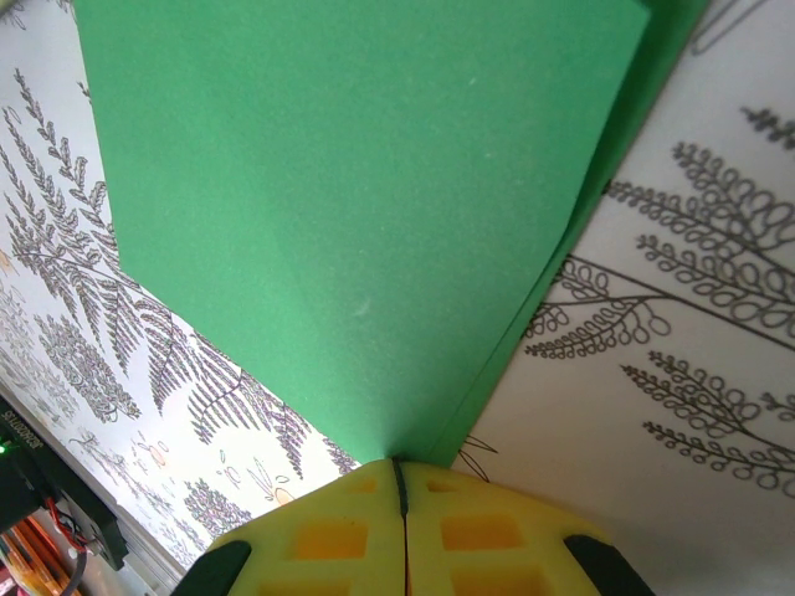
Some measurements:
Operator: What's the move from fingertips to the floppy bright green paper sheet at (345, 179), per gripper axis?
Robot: 0.9 cm left, 5.8 cm up, 0.1 cm back
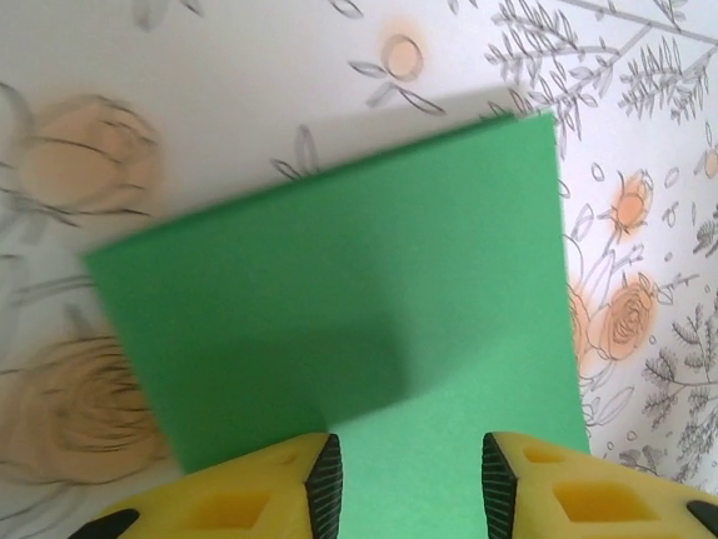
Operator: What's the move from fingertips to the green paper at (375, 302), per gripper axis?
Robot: 0.7 cm left, 2.5 cm up, 1.6 cm forward
